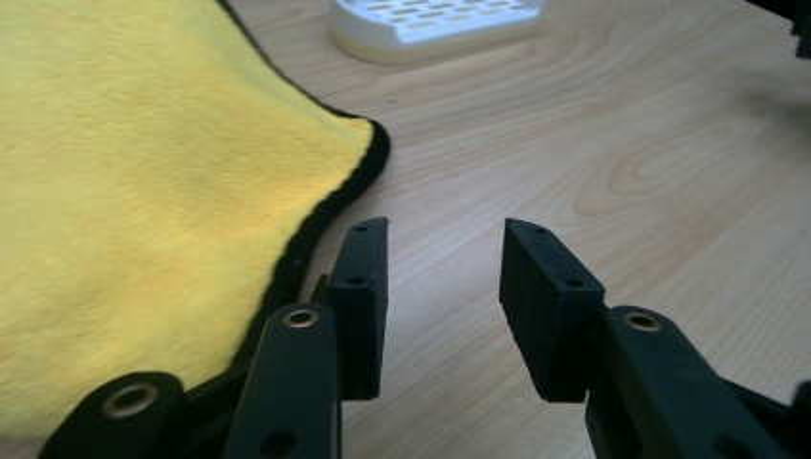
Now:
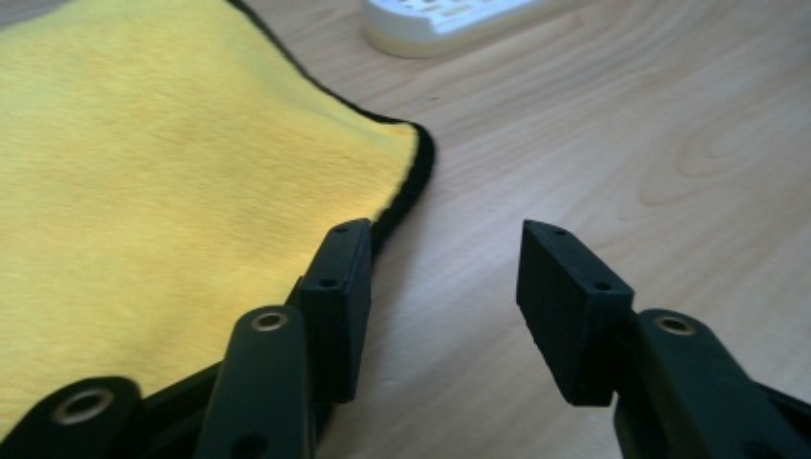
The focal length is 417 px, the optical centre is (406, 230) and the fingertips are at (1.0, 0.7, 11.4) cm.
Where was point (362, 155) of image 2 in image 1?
[317, 139]
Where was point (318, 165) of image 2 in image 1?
[272, 143]
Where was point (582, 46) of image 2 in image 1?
[534, 72]
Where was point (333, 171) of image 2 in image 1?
[287, 150]
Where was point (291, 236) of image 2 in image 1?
[239, 208]
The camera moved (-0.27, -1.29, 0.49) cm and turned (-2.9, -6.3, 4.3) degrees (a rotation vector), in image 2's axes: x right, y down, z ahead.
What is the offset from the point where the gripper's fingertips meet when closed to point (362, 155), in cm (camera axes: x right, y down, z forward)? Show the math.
Same point in image 1: (317, 139)
Lens distortion: small
Without the rotation = (317, 139) rotated by (2.9, 6.3, -4.3) degrees = (356, 124)
Disparity in y = 124 − 155 = -31 px
Pixels from centre = 124 − 230 = -106 px
Depth = (focal length × move down − pixels from centre × move ahead) / disparity = (417 × (-1.29) − (-106) × 0.49) / (-31) = (-537.93 − (-51.94)) / (-31) = -485.99 / (-31) = 15.7 cm
Right of the camera = (x − centre x) × depth / focal length = (362 − 406) × 15.7 / 417 = -1.7 cm
Down from the camera = (y − centre y) × depth / focal length = (155 − 230) × 15.7 / 417 = -2.8 cm
Offset = (right, down, depth) − fingertips = (-1.7, -2.8, 15.7) − (1.0, 0.7, 11.4) = (-2.7, -3.5, 4.3) cm
Between the fingers? no
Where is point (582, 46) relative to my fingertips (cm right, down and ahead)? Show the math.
Same point in image 1: (534, 72)
Lens distortion: small
Without the rotation = (534, 72) rotated by (2.9, 6.3, -4.3) degrees = (576, 29)
Disparity in y = 29 − 46 = -17 px
Pixels from centre = 29 − 230 = -201 px
Depth = (focal length × move down − pixels from centre × move ahead) / disparity = (417 × (-1.29) − (-201) × 0.49) / (-17) = (-537.93 − (-98.49)) / (-17) = -439.44 / (-17) = 25.8 cm
Right of the camera ≈ 11.1 cm
Down from the camera ≈ -11.5 cm
Offset = (right, down, depth) − fingertips = (11.1, -11.5, 25.8) − (1.0, 0.7, 11.4) = (10.1, -12.2, 14.4) cm
Between the fingers? no
